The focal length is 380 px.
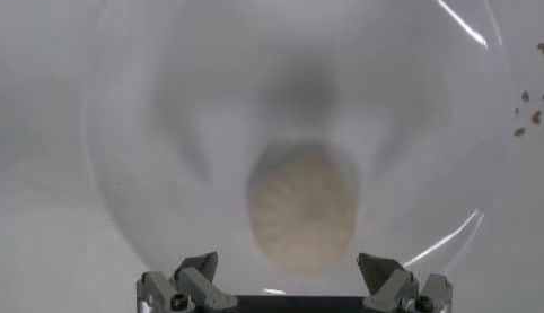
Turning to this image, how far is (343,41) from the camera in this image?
288mm

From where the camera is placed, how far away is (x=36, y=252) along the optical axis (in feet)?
0.907

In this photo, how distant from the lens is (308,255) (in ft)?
0.892

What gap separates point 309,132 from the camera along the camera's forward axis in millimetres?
289

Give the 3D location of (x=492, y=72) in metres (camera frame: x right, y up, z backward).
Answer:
(0.170, 0.064, -0.291)

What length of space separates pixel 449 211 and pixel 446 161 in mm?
41

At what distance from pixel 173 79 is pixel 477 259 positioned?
283mm

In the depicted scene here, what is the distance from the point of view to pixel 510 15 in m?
0.304

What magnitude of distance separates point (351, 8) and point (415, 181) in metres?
0.142

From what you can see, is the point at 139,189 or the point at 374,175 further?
the point at 374,175

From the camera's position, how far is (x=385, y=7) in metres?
0.287

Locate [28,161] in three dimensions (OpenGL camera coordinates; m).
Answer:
(-0.180, -0.003, -0.275)

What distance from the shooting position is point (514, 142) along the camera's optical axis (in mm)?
305

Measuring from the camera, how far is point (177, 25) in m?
0.273

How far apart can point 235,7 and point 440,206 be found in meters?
0.222

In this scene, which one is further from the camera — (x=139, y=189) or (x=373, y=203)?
(x=373, y=203)

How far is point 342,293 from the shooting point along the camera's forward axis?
0.284 m

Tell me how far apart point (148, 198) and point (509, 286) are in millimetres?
304

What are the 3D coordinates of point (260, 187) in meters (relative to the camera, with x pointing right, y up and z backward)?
(-0.009, -0.023, -0.281)

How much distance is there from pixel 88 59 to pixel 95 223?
0.398 feet
